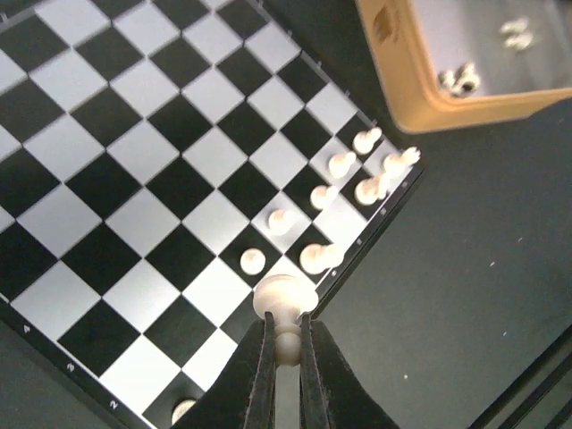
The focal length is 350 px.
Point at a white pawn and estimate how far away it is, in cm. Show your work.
Position in the image: (340, 163)
Endpoints: (328, 168), (353, 163)
Size in the image = √((353 - 328)² + (168 - 163)²) = 25 px
True size ≈ 1.9 cm
Depth = focal length · true size / size in the image = 350 · 1.9 / 25 = 26.6 cm
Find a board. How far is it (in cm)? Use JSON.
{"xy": [164, 122], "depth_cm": 23.0}
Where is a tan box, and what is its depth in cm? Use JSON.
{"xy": [422, 107], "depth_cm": 27.5}
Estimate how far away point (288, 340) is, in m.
0.08
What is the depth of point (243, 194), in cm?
23.8
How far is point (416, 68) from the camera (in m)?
0.27
